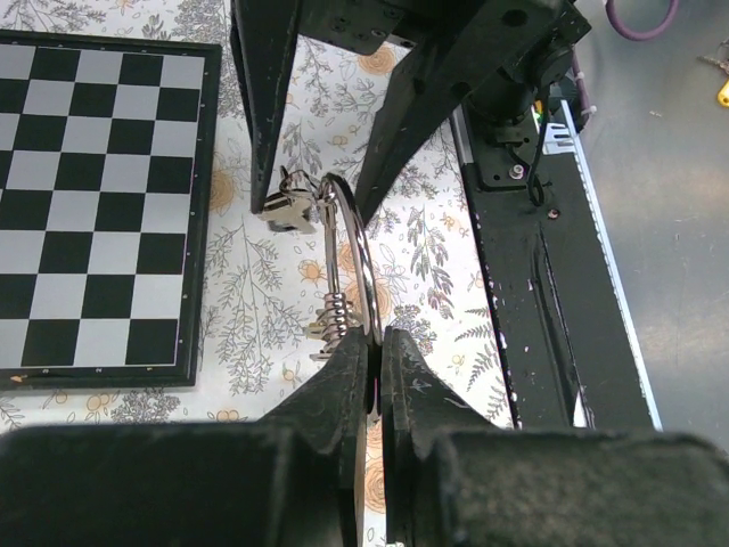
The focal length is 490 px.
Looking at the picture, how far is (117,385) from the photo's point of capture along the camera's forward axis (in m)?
0.364

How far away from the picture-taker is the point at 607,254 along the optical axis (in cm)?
45.7

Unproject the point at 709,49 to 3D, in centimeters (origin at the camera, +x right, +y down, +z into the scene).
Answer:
(41.1, -26.7, 56.0)

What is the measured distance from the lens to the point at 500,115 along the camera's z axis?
1.546 feet

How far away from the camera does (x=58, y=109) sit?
0.432 meters

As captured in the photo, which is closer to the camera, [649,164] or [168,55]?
[168,55]

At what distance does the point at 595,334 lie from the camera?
0.428 m

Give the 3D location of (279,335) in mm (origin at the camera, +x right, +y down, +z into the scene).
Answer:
(-69, 51, 407)

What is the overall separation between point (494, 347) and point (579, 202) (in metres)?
0.173

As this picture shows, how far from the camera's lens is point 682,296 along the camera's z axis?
450 millimetres

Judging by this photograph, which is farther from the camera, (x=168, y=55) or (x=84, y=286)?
(x=168, y=55)

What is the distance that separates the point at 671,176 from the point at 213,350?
48.2 cm

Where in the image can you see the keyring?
(357, 256)

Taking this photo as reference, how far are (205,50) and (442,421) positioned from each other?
481 millimetres

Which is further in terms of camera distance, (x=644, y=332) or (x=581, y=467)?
(x=644, y=332)

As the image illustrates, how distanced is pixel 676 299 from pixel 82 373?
0.512m

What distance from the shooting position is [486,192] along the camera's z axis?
46.7 cm

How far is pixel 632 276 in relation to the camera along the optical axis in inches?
17.81
